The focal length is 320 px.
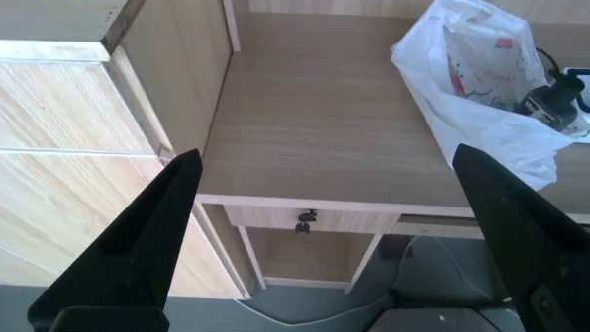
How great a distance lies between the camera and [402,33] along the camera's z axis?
71.0 cm

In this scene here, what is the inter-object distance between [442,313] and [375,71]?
81.5 cm

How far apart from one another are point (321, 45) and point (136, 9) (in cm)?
43.4

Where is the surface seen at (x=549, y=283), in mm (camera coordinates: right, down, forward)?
(61, 28, 79)

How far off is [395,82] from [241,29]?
12.46 inches

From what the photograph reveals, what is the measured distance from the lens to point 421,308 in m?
1.04

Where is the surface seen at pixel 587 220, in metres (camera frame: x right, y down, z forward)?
(0.422, 0.079, 0.477)

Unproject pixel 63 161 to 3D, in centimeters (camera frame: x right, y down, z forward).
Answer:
(-28.4, -0.5, 40.6)

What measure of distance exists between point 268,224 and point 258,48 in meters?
0.35

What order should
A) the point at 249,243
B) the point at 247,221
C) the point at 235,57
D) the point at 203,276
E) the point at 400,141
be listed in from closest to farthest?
the point at 400,141
the point at 247,221
the point at 235,57
the point at 249,243
the point at 203,276

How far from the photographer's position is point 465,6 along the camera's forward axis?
0.56 metres

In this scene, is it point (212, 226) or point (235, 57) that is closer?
point (212, 226)

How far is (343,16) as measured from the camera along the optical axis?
74.1 cm

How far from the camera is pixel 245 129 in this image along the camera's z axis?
1.799 ft

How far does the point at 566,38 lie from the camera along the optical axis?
70.7cm

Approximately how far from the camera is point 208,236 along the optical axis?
0.60m

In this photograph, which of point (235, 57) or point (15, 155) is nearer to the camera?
point (15, 155)

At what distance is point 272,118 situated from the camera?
0.56 m

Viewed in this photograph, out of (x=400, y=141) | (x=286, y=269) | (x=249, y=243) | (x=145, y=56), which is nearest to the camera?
(x=145, y=56)

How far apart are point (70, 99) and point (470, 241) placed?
1266 millimetres

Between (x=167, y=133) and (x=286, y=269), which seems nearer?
(x=167, y=133)

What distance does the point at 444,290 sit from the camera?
3.539 feet

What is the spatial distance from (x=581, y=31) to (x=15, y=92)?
994mm
